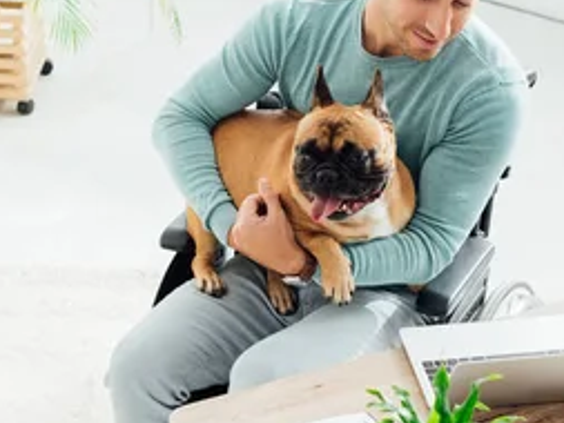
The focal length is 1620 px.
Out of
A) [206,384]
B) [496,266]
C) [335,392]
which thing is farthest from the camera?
[496,266]

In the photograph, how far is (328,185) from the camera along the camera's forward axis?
2126 mm

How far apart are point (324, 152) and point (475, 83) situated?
0.31 meters

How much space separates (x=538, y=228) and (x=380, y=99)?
1533 mm

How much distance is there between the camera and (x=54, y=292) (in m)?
3.35

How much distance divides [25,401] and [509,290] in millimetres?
982

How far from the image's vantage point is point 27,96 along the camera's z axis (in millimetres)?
4098

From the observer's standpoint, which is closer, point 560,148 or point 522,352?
point 522,352

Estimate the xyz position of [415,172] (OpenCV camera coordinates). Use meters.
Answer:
(0.19, -0.06, 2.38)

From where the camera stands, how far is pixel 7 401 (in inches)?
118

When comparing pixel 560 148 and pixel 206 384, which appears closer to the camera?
pixel 206 384

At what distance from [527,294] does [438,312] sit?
20.6 inches

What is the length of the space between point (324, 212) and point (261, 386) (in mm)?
291

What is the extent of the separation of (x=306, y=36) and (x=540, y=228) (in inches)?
54.2

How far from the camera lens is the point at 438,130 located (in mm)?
2324

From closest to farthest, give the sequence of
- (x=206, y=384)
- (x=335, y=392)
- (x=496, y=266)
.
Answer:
(x=335, y=392) → (x=206, y=384) → (x=496, y=266)

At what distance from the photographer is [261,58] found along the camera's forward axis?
7.93ft

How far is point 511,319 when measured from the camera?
81.9 inches

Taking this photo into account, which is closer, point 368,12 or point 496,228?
point 368,12

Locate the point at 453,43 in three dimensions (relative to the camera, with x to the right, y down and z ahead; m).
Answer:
(0.24, -0.24, 2.32)

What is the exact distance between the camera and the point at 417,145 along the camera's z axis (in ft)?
7.73

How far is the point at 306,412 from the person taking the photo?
6.35 ft

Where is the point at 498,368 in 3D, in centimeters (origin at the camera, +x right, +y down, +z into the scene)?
(25, 18, 188)
